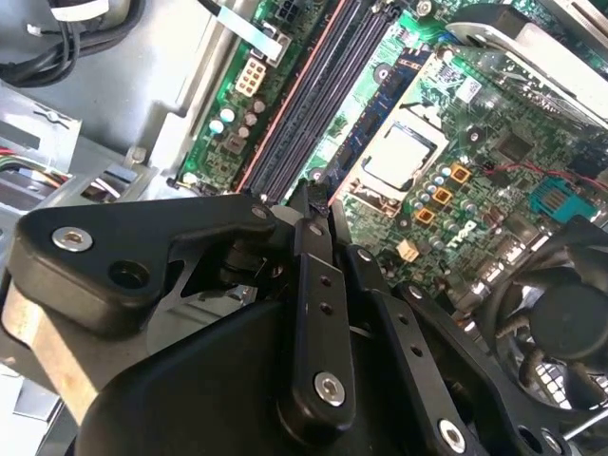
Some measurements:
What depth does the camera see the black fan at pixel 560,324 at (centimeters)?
20.3 cm
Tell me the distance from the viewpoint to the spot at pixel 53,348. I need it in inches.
2.5 in
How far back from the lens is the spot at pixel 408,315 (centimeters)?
9.6 cm
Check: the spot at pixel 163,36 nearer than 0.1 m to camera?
no
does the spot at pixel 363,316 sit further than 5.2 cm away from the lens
yes
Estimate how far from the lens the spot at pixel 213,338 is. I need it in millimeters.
71 mm
